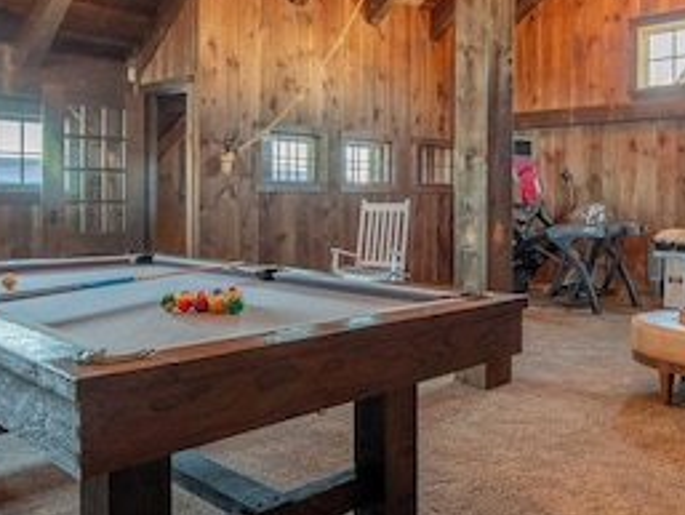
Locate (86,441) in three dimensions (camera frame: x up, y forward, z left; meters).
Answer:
(-0.30, 1.28, 0.41)

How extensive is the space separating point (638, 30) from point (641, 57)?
258 millimetres

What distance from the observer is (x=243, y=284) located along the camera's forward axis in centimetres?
273

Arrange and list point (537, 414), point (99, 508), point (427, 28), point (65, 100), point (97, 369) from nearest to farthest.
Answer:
point (97, 369), point (99, 508), point (537, 414), point (65, 100), point (427, 28)

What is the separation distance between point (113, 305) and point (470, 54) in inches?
88.3

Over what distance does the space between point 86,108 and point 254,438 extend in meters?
3.96

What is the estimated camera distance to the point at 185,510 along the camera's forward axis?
2.47m

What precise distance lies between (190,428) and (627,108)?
247 inches

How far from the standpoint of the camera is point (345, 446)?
2.96 metres

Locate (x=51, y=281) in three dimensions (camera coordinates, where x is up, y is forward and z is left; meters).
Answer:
(-0.07, 2.77, 1.03)

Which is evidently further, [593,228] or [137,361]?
[593,228]

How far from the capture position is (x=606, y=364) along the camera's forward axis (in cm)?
417

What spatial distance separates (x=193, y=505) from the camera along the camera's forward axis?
2513 millimetres

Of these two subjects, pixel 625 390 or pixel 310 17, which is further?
pixel 310 17

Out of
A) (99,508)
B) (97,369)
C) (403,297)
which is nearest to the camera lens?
(97,369)

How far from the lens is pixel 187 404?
141 cm

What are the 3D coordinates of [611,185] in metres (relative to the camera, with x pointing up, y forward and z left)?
(0.74, 6.92, -2.75)

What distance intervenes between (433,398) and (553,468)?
3.22 ft

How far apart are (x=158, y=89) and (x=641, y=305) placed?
4.63m

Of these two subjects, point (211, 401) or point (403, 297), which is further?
point (403, 297)

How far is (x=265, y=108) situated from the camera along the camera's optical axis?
20.2 feet

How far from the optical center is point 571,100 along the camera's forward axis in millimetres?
7088

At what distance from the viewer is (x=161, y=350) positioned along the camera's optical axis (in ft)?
4.79
